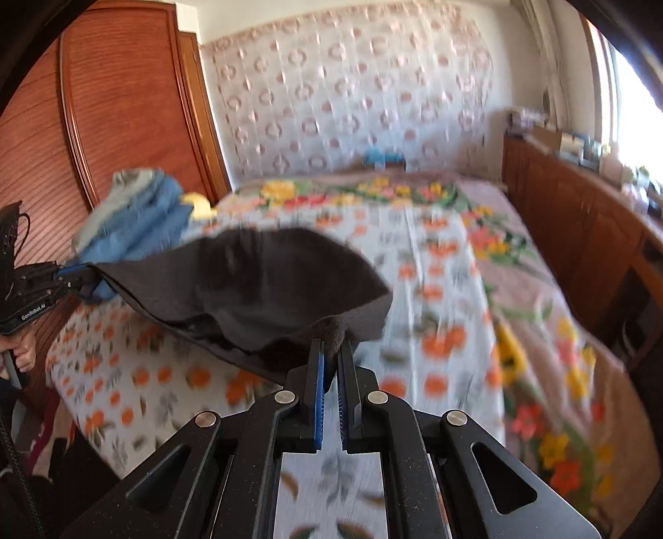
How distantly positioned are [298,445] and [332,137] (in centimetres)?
216.7

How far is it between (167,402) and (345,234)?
0.972 feet

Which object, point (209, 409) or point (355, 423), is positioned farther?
point (209, 409)

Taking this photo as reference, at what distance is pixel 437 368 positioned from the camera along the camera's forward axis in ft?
0.589

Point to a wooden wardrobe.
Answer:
[124,116]

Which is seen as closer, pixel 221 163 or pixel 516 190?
pixel 516 190

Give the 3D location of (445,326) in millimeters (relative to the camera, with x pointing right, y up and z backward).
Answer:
(103, -38, -209)

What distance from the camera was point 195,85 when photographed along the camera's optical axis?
1.459 meters

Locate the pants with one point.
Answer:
(265, 282)

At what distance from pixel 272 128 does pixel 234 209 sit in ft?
3.915

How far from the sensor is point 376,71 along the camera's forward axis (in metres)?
1.418

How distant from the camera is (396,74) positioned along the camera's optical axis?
1.408 m

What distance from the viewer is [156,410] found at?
173 mm

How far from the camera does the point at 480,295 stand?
0.228m

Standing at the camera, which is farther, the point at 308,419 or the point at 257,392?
the point at 257,392

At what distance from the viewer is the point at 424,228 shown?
33.5 centimetres

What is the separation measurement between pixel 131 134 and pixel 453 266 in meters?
1.250

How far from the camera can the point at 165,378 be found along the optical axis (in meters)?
0.197

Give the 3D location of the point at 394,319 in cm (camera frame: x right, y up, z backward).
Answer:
(5.9, -3.3, -22.5)
